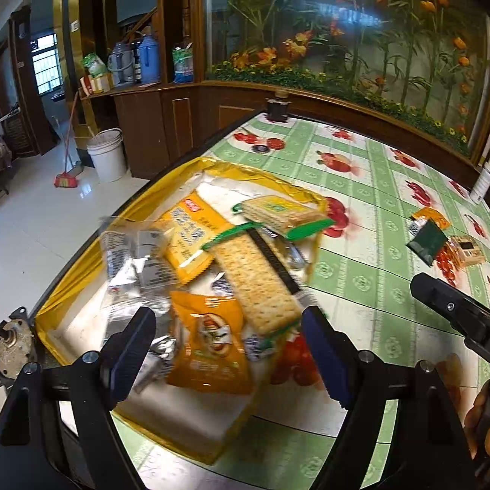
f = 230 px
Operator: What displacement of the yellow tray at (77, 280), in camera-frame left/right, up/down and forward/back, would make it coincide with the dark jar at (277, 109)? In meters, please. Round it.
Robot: right by 0.27 m, then up by 0.40 m, then forward by 0.35 m
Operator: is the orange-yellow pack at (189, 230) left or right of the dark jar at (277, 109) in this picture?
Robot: left
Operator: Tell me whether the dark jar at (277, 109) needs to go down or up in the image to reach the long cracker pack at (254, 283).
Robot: down
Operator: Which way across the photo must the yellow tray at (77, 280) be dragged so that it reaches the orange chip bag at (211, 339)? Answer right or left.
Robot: right
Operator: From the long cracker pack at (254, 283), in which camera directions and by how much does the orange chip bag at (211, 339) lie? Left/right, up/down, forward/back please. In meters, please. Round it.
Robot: left by 0.03 m, then down by 0.04 m, then back by 0.00 m
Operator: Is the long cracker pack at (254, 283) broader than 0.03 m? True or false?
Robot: true
